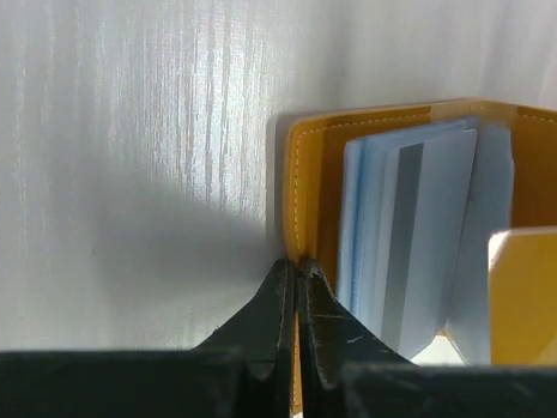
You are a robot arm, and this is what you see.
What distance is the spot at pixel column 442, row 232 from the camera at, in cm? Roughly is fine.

Approximately 17 cm.

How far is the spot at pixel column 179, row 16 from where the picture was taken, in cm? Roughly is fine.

The spot at pixel column 179, row 16 sits about 11 cm away.

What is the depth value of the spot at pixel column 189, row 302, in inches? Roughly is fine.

Depth: 5 in.

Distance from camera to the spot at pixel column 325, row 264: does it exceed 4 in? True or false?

True.

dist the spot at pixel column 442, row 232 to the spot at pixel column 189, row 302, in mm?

Around 92 mm, point to point.

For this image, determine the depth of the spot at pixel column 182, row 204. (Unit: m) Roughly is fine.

Depth: 0.13 m.

